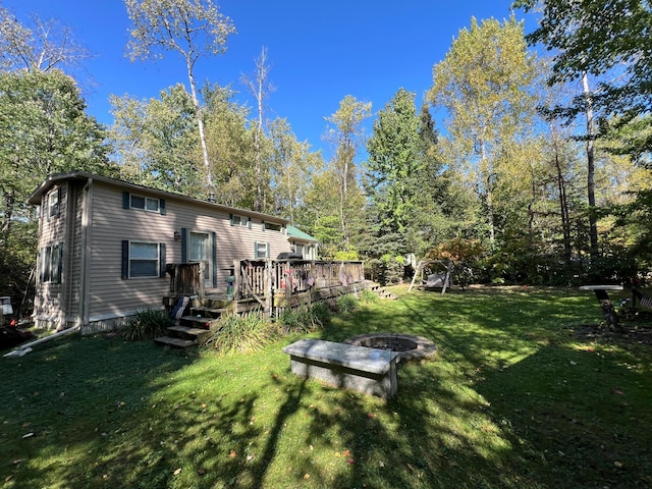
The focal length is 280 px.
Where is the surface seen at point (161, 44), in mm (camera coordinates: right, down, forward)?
(-8531, -10380, 14711)

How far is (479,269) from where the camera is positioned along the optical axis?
14836mm

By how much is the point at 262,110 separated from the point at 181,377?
18178mm

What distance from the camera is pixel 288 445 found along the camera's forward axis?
8.50 feet

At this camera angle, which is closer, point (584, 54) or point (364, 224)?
point (584, 54)

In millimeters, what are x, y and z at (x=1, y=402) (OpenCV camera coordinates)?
(-4298, 2098, 3758)

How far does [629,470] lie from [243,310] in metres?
5.91

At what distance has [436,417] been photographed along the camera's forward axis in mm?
2920

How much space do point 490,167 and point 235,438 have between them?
57.5 ft

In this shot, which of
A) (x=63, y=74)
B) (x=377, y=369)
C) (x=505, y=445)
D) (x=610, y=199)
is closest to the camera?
(x=505, y=445)

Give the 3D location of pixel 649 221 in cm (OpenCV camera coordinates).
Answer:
(1109, -79, 973)

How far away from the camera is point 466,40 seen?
1538 centimetres

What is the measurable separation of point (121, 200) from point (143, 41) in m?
11.3

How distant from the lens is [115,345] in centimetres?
610

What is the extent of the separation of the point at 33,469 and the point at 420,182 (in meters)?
18.6

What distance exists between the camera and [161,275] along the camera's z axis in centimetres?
897

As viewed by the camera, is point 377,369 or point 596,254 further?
point 596,254

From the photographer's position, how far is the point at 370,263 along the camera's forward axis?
1797 centimetres

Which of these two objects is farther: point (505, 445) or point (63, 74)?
point (63, 74)

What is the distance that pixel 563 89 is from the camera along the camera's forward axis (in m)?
14.6

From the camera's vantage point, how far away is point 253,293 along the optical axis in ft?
21.5

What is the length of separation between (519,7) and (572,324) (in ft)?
24.9

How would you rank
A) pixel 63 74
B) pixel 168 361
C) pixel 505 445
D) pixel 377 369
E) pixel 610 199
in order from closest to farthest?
1. pixel 505 445
2. pixel 377 369
3. pixel 168 361
4. pixel 63 74
5. pixel 610 199
